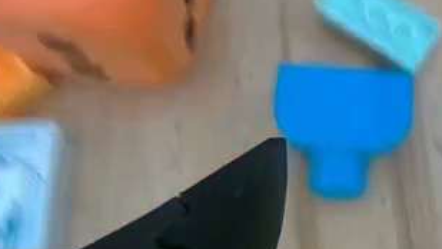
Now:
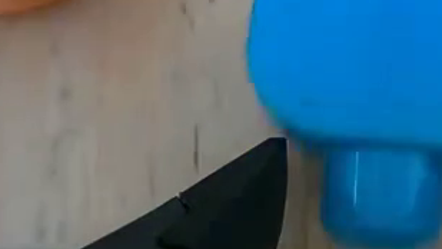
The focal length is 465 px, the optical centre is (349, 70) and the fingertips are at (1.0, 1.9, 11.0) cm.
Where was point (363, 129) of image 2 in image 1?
[328, 145]
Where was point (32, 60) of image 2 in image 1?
[160, 111]
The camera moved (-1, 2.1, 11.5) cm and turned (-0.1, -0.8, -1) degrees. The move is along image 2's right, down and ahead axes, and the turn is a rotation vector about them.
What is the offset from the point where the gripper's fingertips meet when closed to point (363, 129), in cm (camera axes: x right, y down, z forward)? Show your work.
Same point in image 1: (328, 145)
Lens distortion: small
Corrected for the turn = (328, 145) rotated by (0.1, 0.8, 1) degrees = (333, 144)
Disparity in x = 333 − 363 = -30 px
Pixels from centre = 333 − 349 = -16 px
Depth = (focal length × move right − pixels from centre × move ahead) ÷ disparity = (465 × (-1) − (-16) × 11.5) ÷ (-30) = (-465 − (-184)) ÷ (-30) = -281 ÷ (-30) = 9.4 cm
Right of the camera = (x − centre x) × depth ÷ focal length = (363 − 349) × 9.4 ÷ 465 = 0.3 cm
Down from the camera = (y − centre y) × depth ÷ focal length = (129 − 70) × 9.4 ÷ 465 = 1.2 cm
From the fingertips = (right, down, depth) − fingertips = (0.3, 1.2, 9.4) − (1.0, 1.9, 11.0) = (-0.7, -0.7, -1.6) cm
Between the fingers? maybe
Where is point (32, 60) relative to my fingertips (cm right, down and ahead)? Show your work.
Same point in image 1: (160, 111)
Lens distortion: small
Corrected for the turn = (160, 111) rotated by (0.1, 0.8, 1) degrees = (167, 107)
Disparity in x = 167 − 32 = 135 px
Pixels from centre = 167 − 349 = -182 px
Depth = (focal length × move right − pixels from centre × move ahead) ÷ disparity = (465 × (-1) − (-182) × 11.5) ÷ 135 = (-465 − (-2093)) ÷ 135 = 1628 ÷ 135 = 12.1 cm
Right of the camera = (x − centre x) × depth ÷ focal length = (32 − 349) × 12.1 ÷ 465 = -8.2 cm
Down from the camera = (y − centre y) × depth ÷ focal length = (60 − 70) × 12.1 ÷ 465 = -0.3 cm
From the fingertips = (right, down, depth) − fingertips = (-8.2, -0.3, 12.1) − (1.0, 1.9, 11.0) = (-9.2, -2.2, 1.1) cm
Between the fingers? no
